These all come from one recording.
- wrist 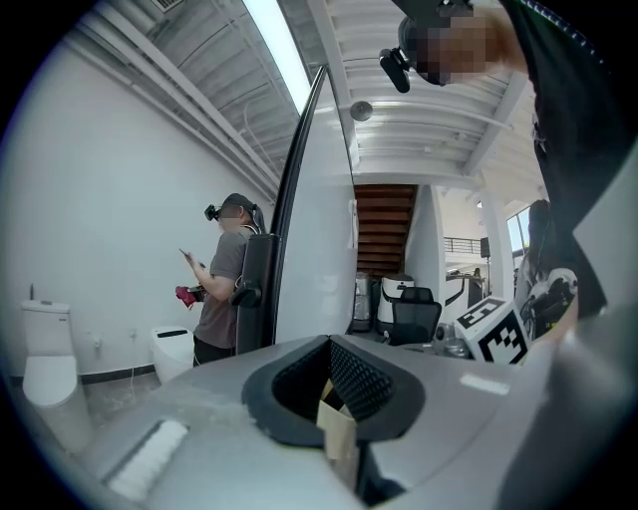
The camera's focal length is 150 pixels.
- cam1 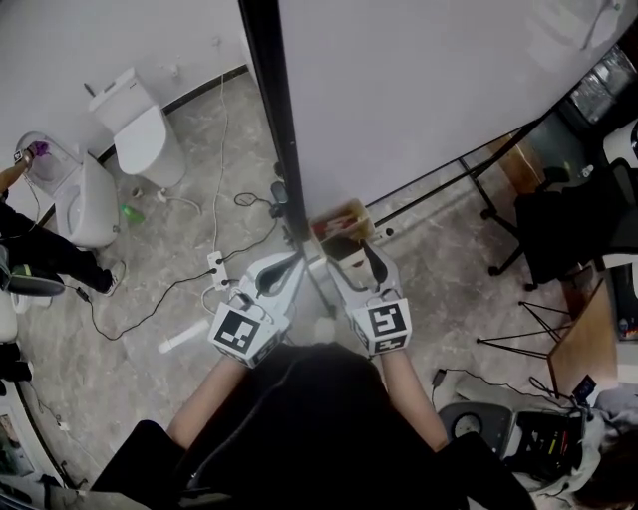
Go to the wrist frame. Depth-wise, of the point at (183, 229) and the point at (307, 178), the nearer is the point at (307, 178).
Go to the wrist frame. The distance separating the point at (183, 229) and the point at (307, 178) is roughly one hundred eighty-one centimetres.
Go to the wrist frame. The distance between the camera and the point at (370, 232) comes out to two hundred eighty-five centimetres.
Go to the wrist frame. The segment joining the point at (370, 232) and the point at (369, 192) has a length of eighty-three centimetres.
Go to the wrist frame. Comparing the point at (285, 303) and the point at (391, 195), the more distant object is the point at (391, 195).
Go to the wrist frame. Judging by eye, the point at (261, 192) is two hundred forty-three centimetres from the camera.
